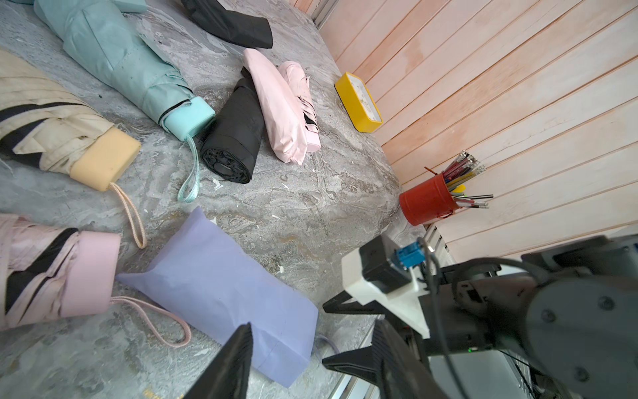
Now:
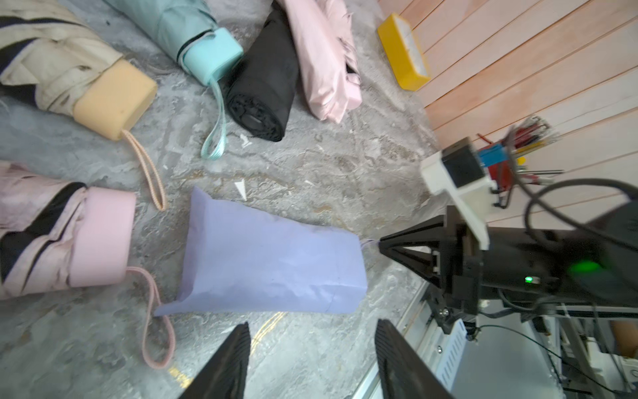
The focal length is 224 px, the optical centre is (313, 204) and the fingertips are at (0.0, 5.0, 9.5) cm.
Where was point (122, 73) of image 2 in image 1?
[113, 138]
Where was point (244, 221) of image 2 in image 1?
[215, 253]
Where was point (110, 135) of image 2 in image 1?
[100, 187]
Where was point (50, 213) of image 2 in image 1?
[48, 254]
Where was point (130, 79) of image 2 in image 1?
[119, 142]
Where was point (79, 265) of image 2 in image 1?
[70, 297]
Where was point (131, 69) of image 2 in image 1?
[120, 134]
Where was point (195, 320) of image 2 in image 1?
[169, 345]
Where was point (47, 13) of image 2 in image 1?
[55, 99]
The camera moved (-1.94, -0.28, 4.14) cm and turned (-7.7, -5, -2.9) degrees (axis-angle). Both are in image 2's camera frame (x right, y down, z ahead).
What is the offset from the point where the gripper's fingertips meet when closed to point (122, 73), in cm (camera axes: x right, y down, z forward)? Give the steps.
Match in image 1: (113, 138)
Lens distortion: small, but non-square pixels can throw off triangulation
Estimated depth: about 14.9 cm
Right of the camera: about -12.7 cm
Down from the camera: about -8.2 cm
From the fingertips = (right, down, depth) - fingertips = (-12.7, -8.2, 14.9) - (0.0, 5.0, 9.5) = (-12.7, -13.2, 5.4) cm
Between the fingers? no
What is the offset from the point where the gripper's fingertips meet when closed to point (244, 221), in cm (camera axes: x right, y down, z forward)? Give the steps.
Match in image 1: (215, 253)
Lens distortion: small
Without the rotation = (215, 253) rotated by (7.7, 5, 2.9) degrees = (238, 217)
Disparity in x = 238 - 244 = -6 px, too small to triangulate
Estimated depth: about 16.9 cm
Right of the camera = (x - centre x) * depth / focal length = (244 - 313) * 16.9 / 224 = -5.2 cm
Down from the camera = (y - centre y) * depth / focal length = (221 - 204) * 16.9 / 224 = 1.3 cm
From the fingertips = (right, down, depth) - fingertips = (-5.2, 1.3, 16.9) - (0.0, 5.0, 9.5) = (-5.2, -3.7, 7.4) cm
Between the fingers? no
